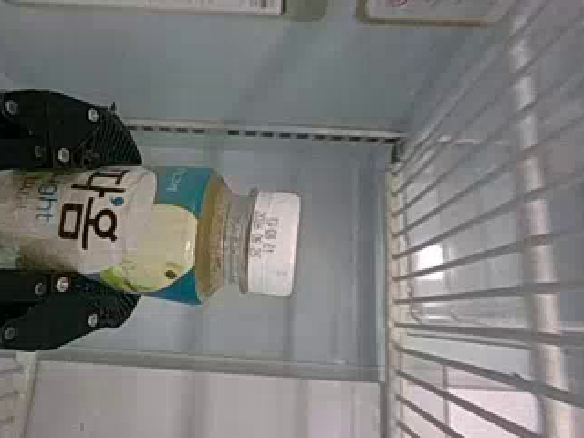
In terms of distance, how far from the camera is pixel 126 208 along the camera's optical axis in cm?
13.6

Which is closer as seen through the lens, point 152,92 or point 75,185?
point 75,185

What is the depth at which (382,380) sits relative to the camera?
1.021ft

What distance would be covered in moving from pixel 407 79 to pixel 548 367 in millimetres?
175

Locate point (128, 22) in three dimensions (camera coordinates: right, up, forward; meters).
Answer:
(-0.088, 0.106, 0.206)

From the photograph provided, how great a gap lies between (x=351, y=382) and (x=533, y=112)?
0.743 ft

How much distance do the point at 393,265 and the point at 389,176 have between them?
0.07m

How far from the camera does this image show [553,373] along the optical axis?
0.14m

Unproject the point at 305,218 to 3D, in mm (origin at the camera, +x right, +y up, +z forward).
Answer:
(11, 1, 351)

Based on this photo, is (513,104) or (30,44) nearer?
(513,104)

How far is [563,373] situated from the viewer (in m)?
0.14

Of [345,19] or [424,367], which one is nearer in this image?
[345,19]

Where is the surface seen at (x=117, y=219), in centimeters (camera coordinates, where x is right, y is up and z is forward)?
(-6.1, 0.0, 13.5)

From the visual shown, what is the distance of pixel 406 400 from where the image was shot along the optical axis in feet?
0.89

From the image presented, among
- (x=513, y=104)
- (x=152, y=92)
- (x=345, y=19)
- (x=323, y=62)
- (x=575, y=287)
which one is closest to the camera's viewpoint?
(x=575, y=287)

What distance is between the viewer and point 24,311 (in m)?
0.12

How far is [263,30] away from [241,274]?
5.38 inches

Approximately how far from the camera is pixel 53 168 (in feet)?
0.45

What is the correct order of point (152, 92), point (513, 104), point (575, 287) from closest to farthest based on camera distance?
point (575, 287), point (513, 104), point (152, 92)

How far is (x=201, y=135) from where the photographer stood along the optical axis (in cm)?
32.9

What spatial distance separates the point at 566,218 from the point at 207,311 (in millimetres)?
313

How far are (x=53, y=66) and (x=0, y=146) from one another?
0.17 metres

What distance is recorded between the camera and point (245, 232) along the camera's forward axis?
0.14 metres
